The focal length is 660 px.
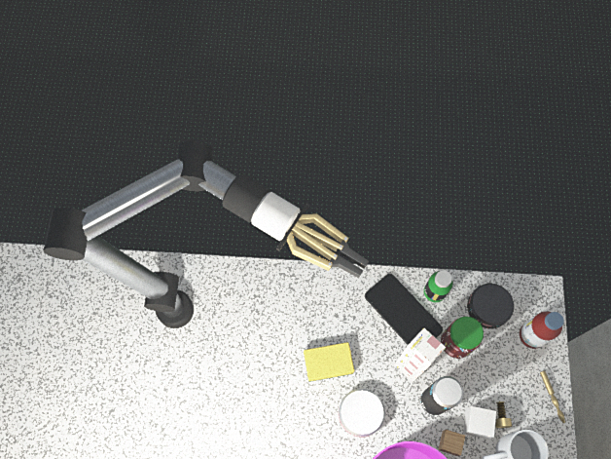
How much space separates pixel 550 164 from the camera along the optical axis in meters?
2.31

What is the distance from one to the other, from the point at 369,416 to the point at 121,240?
127.2 centimetres

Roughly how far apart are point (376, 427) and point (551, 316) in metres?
0.37

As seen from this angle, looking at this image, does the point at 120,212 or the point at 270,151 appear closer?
the point at 120,212

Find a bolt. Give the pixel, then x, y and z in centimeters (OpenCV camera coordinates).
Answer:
(502, 416), at (36.3, 34.4, 122.6)

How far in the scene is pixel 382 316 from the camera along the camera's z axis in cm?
130.8

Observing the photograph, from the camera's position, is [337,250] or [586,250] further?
[586,250]

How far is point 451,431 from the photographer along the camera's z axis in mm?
1203

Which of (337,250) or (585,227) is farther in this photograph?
(585,227)

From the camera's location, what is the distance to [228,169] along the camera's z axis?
230.3 centimetres

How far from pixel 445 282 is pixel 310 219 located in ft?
1.21

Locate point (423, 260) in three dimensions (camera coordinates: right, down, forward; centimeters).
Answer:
(38.8, 10.2, 218.2)

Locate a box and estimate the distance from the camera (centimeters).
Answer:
(419, 355), 109.4 centimeters

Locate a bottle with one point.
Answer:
[541, 329]

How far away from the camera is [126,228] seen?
222.4 centimetres

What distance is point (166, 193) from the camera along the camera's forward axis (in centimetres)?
98.8

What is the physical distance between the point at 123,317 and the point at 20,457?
12.13 inches

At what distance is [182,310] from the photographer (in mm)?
1282

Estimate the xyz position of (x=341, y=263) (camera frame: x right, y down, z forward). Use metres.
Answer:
(0.052, 0.050, 0.983)

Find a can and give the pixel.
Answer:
(490,305)

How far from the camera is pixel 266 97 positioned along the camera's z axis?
2407mm
